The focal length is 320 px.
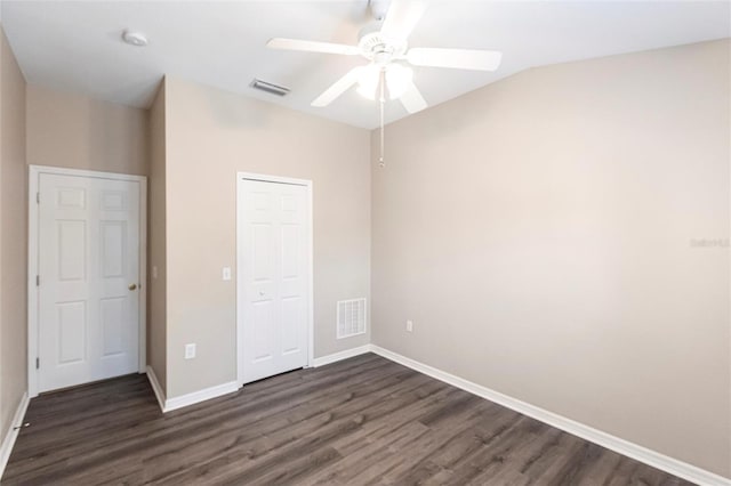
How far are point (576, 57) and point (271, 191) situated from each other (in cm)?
285

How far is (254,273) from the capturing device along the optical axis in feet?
10.7

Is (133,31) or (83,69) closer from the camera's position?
(133,31)

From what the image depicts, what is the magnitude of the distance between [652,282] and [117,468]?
3.67m

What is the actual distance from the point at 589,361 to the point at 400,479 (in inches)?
63.6

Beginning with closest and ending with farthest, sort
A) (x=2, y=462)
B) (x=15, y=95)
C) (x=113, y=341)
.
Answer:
(x=2, y=462) → (x=15, y=95) → (x=113, y=341)

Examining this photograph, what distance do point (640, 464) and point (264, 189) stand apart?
3.69 meters

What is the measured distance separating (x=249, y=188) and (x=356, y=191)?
4.46 feet

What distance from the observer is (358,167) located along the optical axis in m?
4.09

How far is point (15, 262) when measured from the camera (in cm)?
243

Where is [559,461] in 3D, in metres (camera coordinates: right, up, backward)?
(1.29, -1.46, -2.15)

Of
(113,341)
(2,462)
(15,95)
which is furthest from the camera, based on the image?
(113,341)

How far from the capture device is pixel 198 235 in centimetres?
289

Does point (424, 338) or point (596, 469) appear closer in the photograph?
point (596, 469)

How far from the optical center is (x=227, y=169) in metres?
3.05

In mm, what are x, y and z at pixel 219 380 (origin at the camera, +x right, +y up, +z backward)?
(-1356, -1282, -3004)

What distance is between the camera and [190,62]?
99.8 inches

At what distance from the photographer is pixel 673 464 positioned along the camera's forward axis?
2.05 metres

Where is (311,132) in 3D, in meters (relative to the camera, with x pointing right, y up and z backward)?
(-0.61, 1.25, -3.65)

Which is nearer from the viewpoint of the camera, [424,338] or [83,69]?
[83,69]

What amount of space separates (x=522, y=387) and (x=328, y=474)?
5.71 feet

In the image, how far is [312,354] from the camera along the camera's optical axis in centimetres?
367

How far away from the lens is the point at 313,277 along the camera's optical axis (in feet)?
12.1
